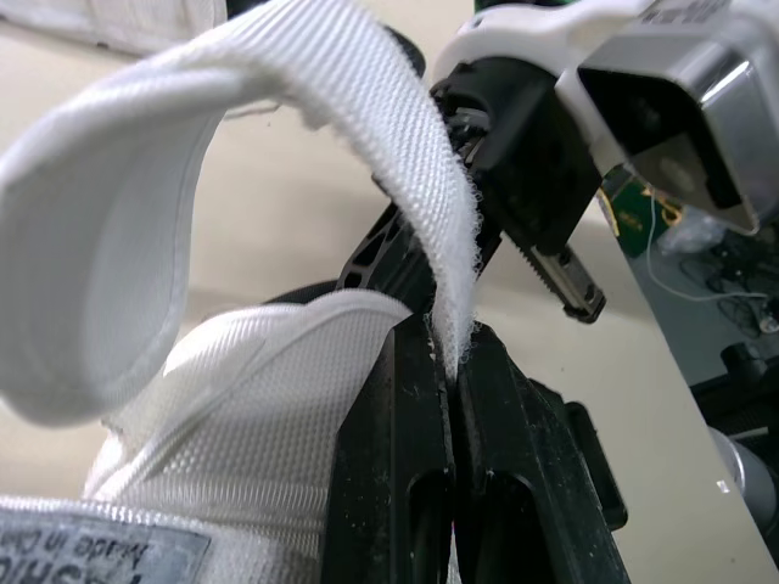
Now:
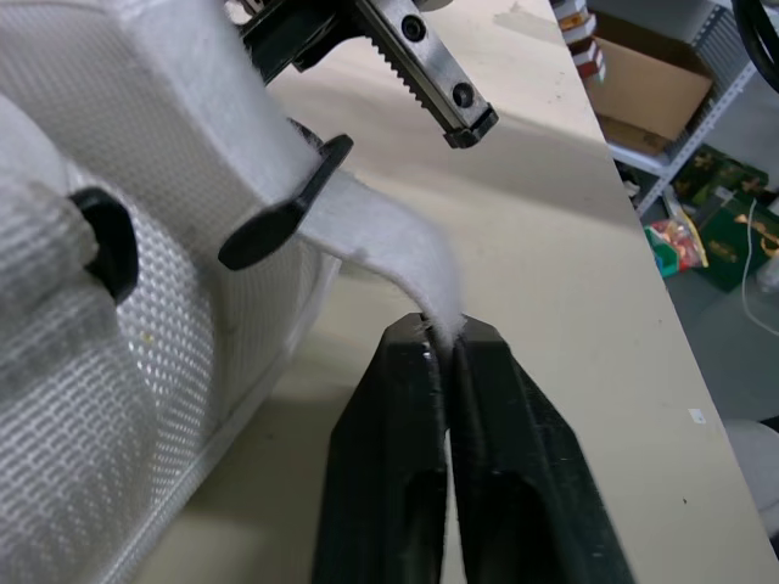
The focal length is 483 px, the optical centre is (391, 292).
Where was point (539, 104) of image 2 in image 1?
hidden
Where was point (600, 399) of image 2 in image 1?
[669, 491]
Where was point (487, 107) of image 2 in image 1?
[601, 296]
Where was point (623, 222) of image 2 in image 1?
[639, 310]
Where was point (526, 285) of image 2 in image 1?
[599, 396]
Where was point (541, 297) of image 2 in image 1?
[610, 405]
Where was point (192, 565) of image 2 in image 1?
out of view
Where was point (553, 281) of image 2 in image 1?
[613, 387]
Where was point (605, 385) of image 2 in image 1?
[668, 476]
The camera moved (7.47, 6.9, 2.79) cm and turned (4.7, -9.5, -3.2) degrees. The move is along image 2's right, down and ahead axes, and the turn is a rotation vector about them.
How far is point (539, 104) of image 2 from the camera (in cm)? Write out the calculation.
Match in image 1: hidden, so can't triangulate
Depth by eye ≈ 26.7 cm
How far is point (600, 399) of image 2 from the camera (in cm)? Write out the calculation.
Match in image 1: (669, 491)
Lens distortion: small
With the camera's turn undone = (669, 491) rotated by (-4.7, 9.5, 3.2) degrees = (788, 588)
Disparity in y = 588 - 399 = 189 px
Pixels from centre = 588 - 292 = 296 px
Depth = (focal length * move down - pixels from centre * move ahead) / disparity = (483 * 6.9 - 296 * 2.79) / 189 = (3332.7 - 825.84) / 189 = 2506.86 / 189 = 13.3 cm
